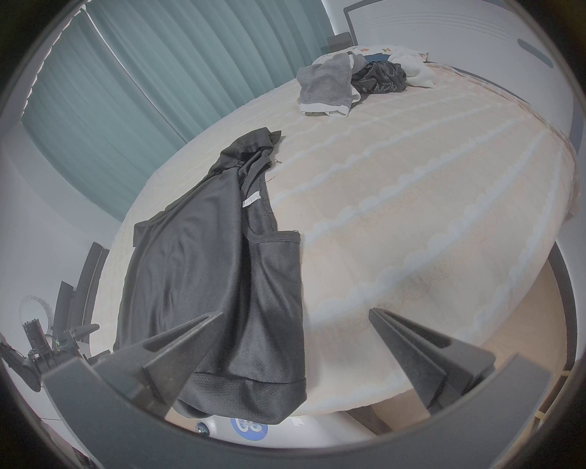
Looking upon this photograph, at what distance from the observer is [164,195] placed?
0.477m

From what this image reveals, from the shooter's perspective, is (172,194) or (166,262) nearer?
(166,262)

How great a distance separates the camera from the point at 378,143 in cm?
19.9

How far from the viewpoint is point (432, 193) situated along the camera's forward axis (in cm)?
13.2

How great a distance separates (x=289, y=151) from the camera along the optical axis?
0.267 metres

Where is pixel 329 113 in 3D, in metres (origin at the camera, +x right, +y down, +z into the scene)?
(0.081, -0.265, 0.291)

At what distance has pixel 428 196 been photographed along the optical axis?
13.2 centimetres

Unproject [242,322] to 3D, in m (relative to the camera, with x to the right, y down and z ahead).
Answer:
(-0.046, 0.082, 0.133)

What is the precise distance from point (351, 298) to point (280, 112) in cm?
54.9

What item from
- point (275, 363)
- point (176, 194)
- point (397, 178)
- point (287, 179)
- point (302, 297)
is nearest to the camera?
point (275, 363)

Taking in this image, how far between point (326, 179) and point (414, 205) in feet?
0.360

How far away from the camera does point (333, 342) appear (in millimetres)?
108

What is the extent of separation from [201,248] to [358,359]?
0.770 feet

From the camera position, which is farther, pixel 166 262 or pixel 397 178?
pixel 166 262

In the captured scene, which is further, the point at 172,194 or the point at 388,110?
the point at 172,194

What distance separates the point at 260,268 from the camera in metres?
0.160

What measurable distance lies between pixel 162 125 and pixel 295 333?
1.866 meters

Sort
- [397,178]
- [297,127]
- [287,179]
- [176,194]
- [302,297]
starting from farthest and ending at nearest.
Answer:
1. [176,194]
2. [297,127]
3. [287,179]
4. [397,178]
5. [302,297]

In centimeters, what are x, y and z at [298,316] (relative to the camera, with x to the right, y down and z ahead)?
(0.5, 6.8, 12.3)

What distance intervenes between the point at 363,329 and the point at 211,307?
0.509ft

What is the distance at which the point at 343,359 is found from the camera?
0.099 m

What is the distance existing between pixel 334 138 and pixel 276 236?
0.668 feet

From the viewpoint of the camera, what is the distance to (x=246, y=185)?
0.819 ft
